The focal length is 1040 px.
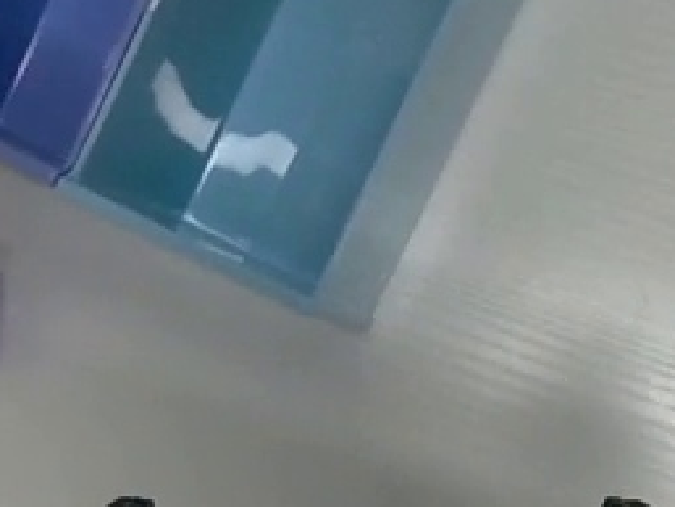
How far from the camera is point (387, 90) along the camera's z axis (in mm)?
326

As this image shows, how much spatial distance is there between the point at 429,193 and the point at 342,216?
2.8 cm

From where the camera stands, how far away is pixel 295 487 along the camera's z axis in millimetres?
318

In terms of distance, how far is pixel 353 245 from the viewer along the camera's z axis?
0.856 ft

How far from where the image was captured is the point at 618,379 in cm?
30.0

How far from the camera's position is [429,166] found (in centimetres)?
30.2

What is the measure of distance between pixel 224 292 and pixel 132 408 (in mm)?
48

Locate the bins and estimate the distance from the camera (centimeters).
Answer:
(298,72), 33.3 centimeters

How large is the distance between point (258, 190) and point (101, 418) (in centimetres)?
9.0

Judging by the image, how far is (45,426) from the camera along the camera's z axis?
34.0 cm

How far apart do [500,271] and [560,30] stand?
75 mm

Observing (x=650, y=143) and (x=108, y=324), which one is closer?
(x=650, y=143)

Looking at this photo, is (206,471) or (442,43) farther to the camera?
(206,471)

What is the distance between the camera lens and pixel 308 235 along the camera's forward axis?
32.6cm

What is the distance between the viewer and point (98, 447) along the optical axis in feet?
1.097

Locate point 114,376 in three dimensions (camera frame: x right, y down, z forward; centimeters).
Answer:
(-7.2, 4.0, 33.6)

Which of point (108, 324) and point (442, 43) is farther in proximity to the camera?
point (108, 324)

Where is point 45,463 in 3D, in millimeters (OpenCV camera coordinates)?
(-95, 69, 338)
